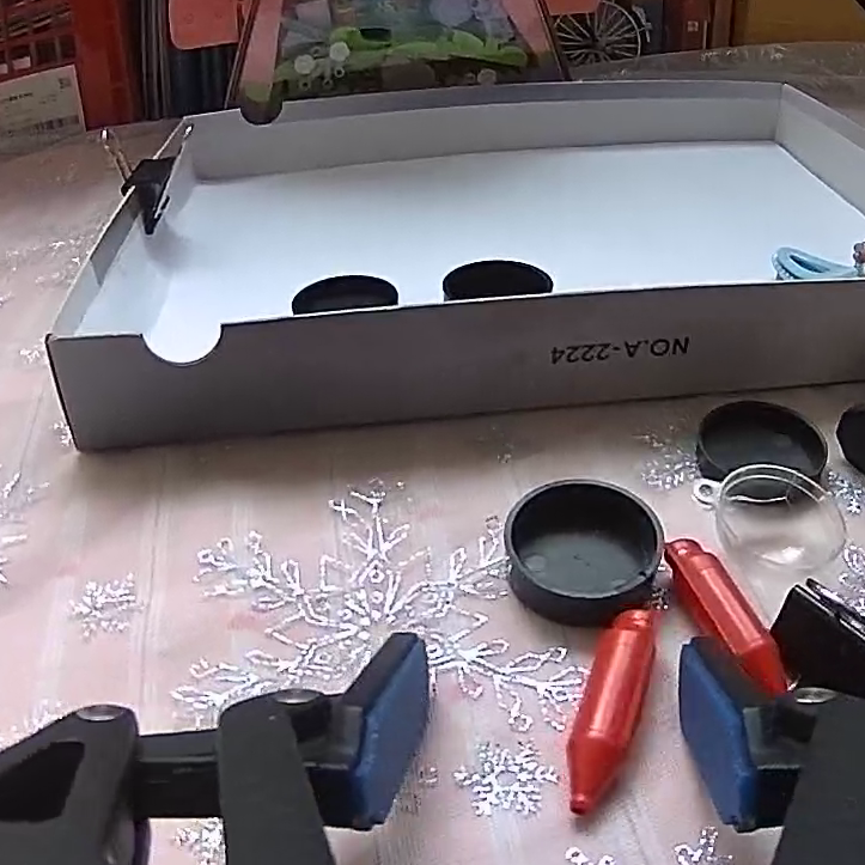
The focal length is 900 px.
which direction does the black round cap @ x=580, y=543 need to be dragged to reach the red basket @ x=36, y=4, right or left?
left

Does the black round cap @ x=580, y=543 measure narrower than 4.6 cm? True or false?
true

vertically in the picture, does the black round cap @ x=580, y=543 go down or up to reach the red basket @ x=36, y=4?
up

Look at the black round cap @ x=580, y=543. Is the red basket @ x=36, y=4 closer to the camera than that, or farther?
farther

